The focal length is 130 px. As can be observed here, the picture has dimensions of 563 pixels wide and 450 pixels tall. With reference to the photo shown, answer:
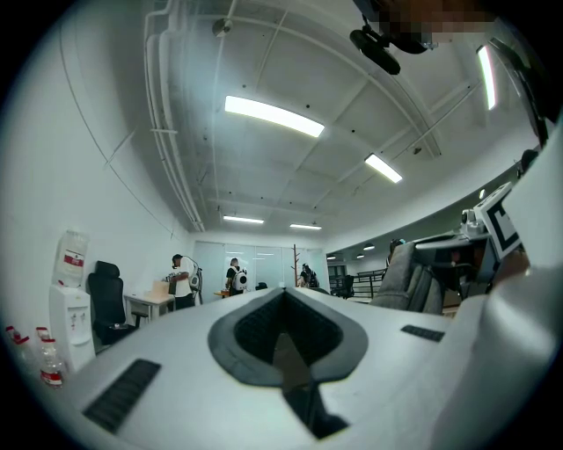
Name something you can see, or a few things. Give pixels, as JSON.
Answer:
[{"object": "bag", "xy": [405, 274]}]

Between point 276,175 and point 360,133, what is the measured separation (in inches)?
85.88

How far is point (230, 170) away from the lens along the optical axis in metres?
3.035

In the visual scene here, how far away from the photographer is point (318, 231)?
5.942 meters

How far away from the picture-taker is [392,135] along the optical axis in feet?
6.639

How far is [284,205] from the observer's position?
4.663 m

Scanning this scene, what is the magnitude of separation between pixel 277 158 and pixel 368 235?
12.122ft

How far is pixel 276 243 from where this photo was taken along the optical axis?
504.4 centimetres

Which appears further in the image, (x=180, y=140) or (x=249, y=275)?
(x=249, y=275)

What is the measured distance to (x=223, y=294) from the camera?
118.18 inches

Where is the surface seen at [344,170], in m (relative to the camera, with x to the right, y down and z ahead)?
(1.666, -1.470, 3.209)

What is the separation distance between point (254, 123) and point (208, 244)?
382.0 centimetres

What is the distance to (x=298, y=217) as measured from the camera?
5490 millimetres

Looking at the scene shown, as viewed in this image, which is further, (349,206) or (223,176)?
(349,206)

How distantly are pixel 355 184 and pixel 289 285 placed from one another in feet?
13.444

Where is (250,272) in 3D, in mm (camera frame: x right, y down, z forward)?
(-1076, 1629, 4238)

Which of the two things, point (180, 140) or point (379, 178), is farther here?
point (379, 178)

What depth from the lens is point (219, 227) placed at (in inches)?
176.09
